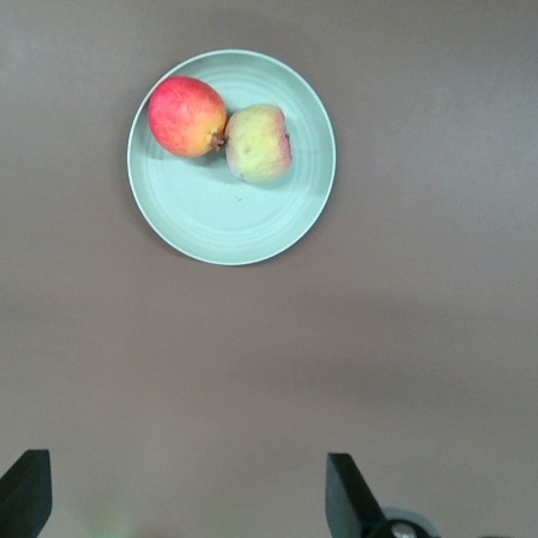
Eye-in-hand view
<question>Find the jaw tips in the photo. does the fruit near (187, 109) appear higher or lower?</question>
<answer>In the photo, the fruit near (187, 109) appears higher than the jaw tips.</answer>
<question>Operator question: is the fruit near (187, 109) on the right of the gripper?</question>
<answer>nope</answer>
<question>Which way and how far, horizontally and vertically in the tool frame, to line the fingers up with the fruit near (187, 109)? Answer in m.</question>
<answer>The sideways and vertical offset from the gripper's axis to the fruit near (187, 109) is 0.022 metres to the left and 0.203 metres up.</answer>
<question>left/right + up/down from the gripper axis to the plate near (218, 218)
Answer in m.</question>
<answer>You'd move 0.009 metres to the right and 0.100 metres up.</answer>
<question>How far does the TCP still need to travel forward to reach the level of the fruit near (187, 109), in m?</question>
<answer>About 0.319 metres, forward only.</answer>
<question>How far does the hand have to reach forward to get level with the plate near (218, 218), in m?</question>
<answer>The plate near (218, 218) is 0.388 metres ahead.</answer>
